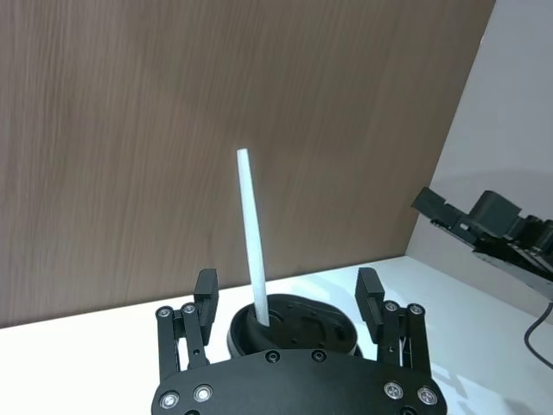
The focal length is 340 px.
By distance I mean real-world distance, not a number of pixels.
The distance separating the spot at (436, 133) and the spot at (196, 346) is roughly 28.2 in.
From where the picture was taken, the spot at (122, 296) is about 15.4 in away.
The spot at (436, 133) has a depth from the camera of 28.4 in.
Checking the spot at (196, 346) against the spot at (422, 58), the farther from the camera turns out to be the spot at (422, 58).
In camera coordinates, the spot at (349, 122) has a depth of 20.9 in.
